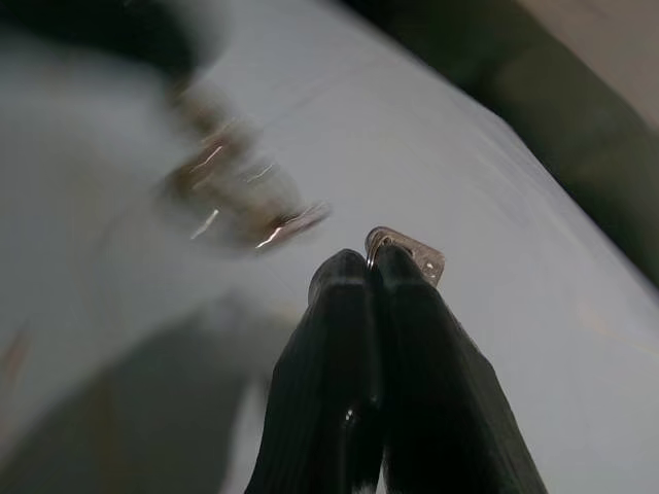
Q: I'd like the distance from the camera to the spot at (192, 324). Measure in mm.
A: I'd estimate 106mm.
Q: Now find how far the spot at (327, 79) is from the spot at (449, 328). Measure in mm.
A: 249mm
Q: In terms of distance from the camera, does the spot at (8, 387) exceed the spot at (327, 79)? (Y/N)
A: N
